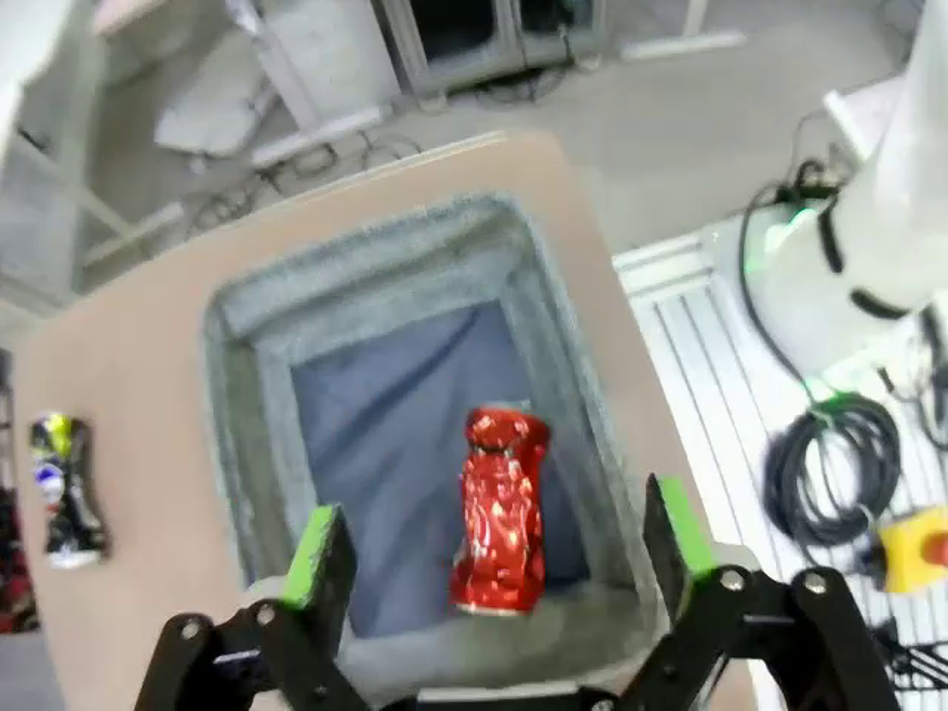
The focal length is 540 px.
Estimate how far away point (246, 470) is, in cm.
31.7
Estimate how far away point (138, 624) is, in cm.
34.6
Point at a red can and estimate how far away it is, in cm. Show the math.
Pixel: (502, 511)
Edge pixels: (496, 613), (504, 407)
Size in pixels = √((504 − 496)² + (613 − 407)²) = 206 px
Actual size ≈ 12.0 cm
Depth = focal length × actual size / size in pixels = 540 × 12.0 / 206 = 31.5 cm
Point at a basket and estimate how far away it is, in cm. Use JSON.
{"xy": [239, 400], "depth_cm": 33.7}
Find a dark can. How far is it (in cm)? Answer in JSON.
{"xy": [67, 488], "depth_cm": 34.4}
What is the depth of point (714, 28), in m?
1.51
